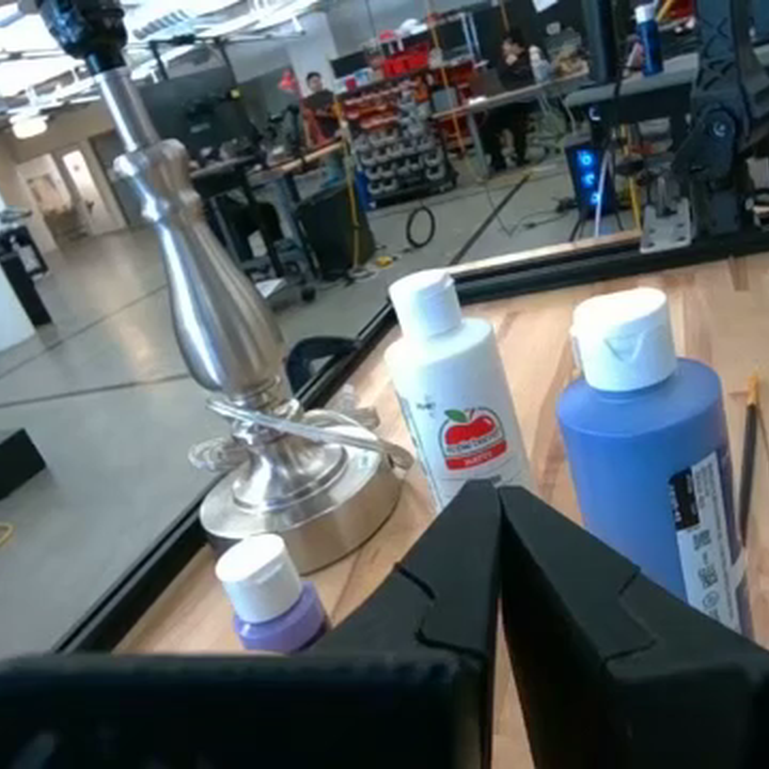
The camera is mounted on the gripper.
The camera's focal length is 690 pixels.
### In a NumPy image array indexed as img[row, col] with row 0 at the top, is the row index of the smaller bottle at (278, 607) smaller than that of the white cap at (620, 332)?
no

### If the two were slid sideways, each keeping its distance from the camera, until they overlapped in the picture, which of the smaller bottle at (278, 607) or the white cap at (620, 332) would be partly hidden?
the smaller bottle

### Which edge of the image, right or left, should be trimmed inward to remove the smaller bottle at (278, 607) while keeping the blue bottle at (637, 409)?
left

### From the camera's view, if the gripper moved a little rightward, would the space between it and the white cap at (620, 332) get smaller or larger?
smaller

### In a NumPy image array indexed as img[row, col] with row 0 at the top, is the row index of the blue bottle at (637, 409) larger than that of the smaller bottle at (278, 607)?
no

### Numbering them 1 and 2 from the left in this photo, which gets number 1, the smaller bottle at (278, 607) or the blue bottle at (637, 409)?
the smaller bottle

